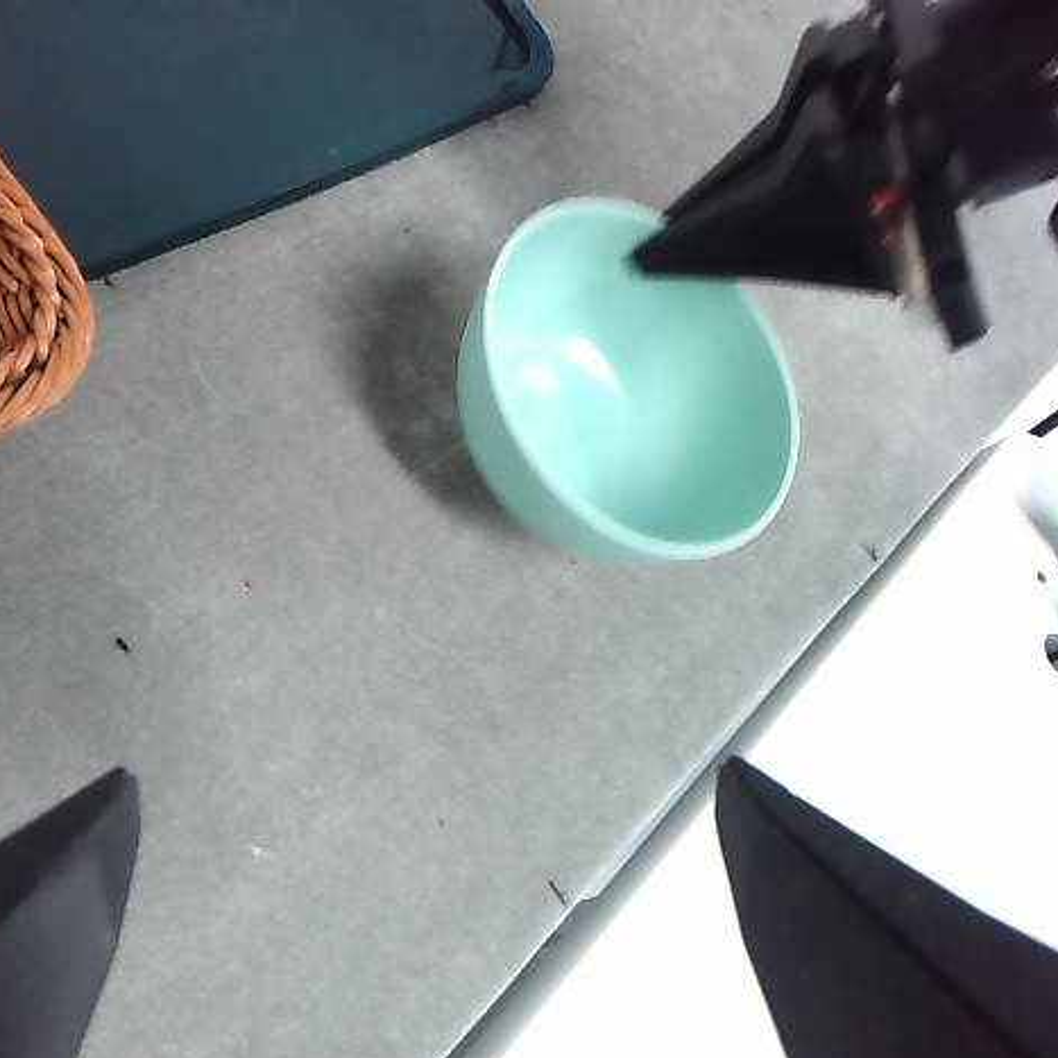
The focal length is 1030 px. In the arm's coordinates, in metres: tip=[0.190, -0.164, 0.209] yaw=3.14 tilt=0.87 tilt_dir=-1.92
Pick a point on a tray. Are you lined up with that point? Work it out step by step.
Tray: pixel (259, 94)
Going straight down, the gripper lands at: (181, 934)
Error right in the image: about -0.002 m
Error up in the image: about 0.296 m
Image right, in the arm's axes = (cos(yaw), sin(yaw)) = (cos(3.14), sin(3.14)) = (-1.000, 0.002)
Image up, in the arm's axes = (-sin(yaw), cos(yaw)) = (-0.002, -1.000)
Move = error right * image right + error up * image up = -0.002 * (-1.000, 0.002) + 0.296 * (-0.002, -1.000) = (0.001, -0.296) m
Target = tip + move = (0.190, -0.164) + (0.001, -0.296) = (0.191, -0.460) m
Distance to move = sqrt(0.001^2 + (-0.296)^2) = 0.296 m
Lined up (within 0.02 m)? 0.296 >= 0.02, so no
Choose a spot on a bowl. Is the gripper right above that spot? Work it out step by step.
Bowl: pixel (630, 386)
Going straight down, the gripper lands at: (181, 934)
Error right in the image: about 0.144 m
Error up in the image: about 0.194 m
Image right, in the arm's axes = (cos(yaw), sin(yaw)) = (cos(3.14), sin(3.14)) = (-1.000, 0.002)
Image up, in the arm's axes = (-sin(yaw), cos(yaw)) = (-0.002, -1.000)
Move = error right * image right + error up * image up = 0.144 * (-1.000, 0.002) + 0.194 * (-0.002, -1.000) = (-0.144, -0.194) m
Target = tip + move = (0.190, -0.164) + (-0.144, -0.194) = (0.046, -0.358) m
Distance to move = sqrt((-0.144)^2 + (-0.194)^2) = 0.242 m
Lined up (within 0.02 m)? 0.242 >= 0.02, so no
